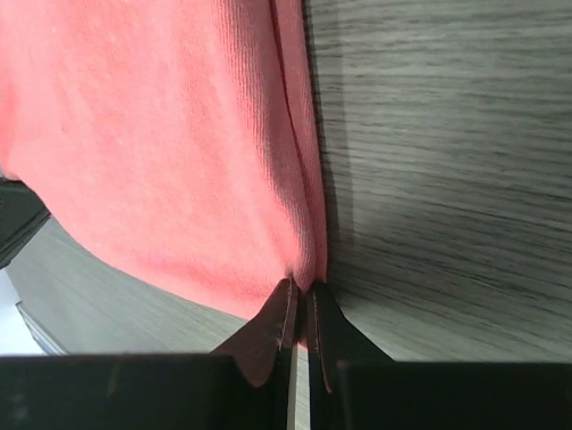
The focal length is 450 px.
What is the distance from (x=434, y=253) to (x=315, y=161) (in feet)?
0.14

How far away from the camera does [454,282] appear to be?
0.11 metres

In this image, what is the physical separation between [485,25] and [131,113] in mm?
132

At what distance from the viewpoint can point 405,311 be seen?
0.420 ft

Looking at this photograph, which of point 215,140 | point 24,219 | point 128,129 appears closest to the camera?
point 215,140

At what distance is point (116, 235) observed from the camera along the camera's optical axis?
22.4 cm

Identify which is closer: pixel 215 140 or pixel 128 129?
pixel 215 140

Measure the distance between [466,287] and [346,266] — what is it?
39 mm

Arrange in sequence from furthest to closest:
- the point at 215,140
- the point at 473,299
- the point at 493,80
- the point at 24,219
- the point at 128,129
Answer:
the point at 24,219 → the point at 128,129 → the point at 215,140 → the point at 473,299 → the point at 493,80

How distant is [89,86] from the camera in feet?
0.62

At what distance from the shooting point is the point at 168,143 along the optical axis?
0.531ft

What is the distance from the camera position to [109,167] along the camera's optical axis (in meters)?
0.20

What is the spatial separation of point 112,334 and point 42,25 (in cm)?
26.8

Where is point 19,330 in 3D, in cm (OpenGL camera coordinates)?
(-46.2, -20.1, -78.9)

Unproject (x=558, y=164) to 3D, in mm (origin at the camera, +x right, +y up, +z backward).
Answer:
(52, 10, -83)

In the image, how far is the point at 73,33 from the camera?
0.18m

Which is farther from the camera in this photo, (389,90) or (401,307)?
(401,307)

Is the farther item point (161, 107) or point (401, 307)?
point (161, 107)

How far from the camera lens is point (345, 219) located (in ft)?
0.43

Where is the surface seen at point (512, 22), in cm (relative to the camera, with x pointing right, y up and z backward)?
(4.1, 3.5, -7.9)

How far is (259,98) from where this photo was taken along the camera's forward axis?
0.12 metres

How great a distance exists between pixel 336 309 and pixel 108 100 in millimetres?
128

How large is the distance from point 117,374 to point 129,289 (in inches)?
11.13
